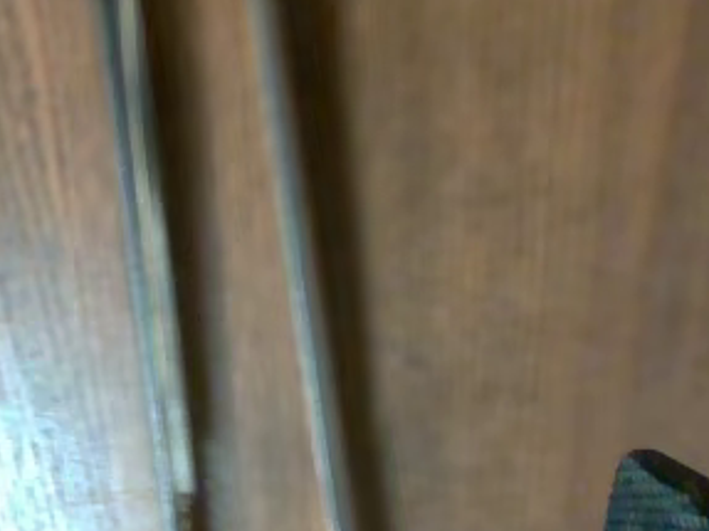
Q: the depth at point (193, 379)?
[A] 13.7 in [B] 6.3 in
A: B
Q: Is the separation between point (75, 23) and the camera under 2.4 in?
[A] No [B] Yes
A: A
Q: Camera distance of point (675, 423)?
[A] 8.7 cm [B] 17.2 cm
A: B
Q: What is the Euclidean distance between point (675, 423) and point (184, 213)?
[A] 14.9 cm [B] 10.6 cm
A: B
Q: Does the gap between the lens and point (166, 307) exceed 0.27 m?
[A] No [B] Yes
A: A
